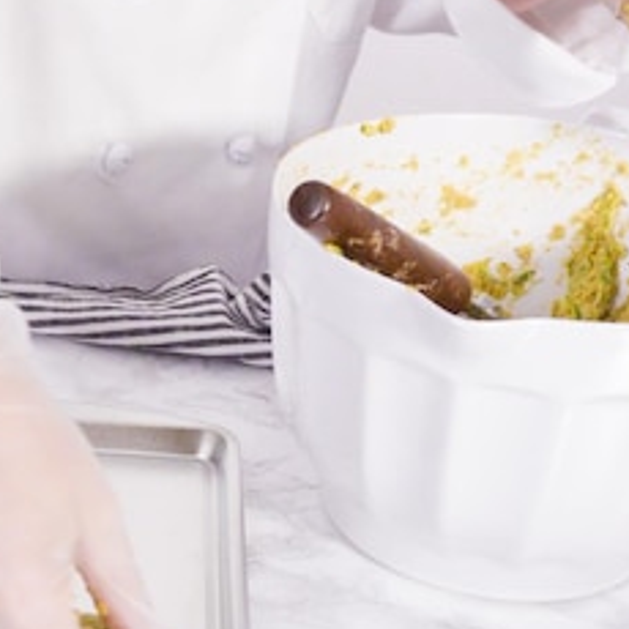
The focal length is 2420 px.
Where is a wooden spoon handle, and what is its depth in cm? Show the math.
Position in the image: (378, 244)
Edges: (293, 192), (471, 299)
Size in pixels = sqrt((471 - 293)^2 + (299 - 192)^2) = 208 px
Physical size ≈ 9.6 cm
Depth = focal length * physical size / size in pixels = 2420 * 9.6 / 208 = 111.7 cm
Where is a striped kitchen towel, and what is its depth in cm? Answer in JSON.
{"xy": [157, 315], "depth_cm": 129.0}
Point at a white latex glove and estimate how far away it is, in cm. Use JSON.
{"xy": [12, 540], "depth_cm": 98.4}
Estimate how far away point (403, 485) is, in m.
1.079
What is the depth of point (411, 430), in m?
1.056
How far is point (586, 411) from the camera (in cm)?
101.5
